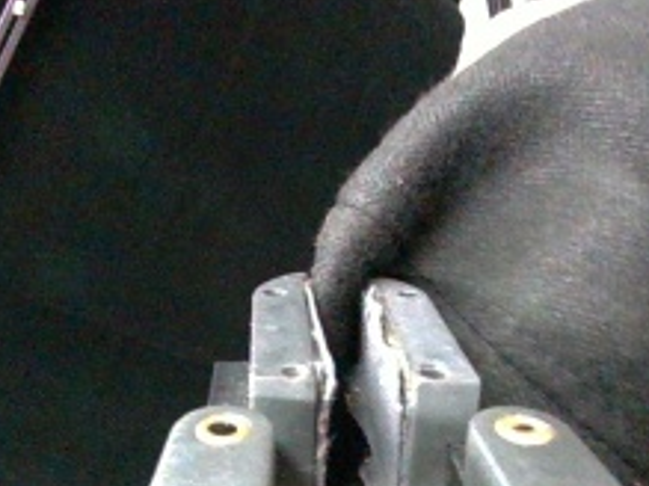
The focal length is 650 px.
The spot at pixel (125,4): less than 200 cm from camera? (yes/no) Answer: yes
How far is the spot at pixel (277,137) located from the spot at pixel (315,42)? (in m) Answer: 0.200 m
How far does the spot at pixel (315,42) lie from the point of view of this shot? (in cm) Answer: 129.7 cm
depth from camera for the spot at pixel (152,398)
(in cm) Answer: 125.0 cm
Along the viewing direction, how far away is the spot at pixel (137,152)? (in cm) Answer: 116.0 cm
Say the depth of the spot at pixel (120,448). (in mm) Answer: 1236 mm
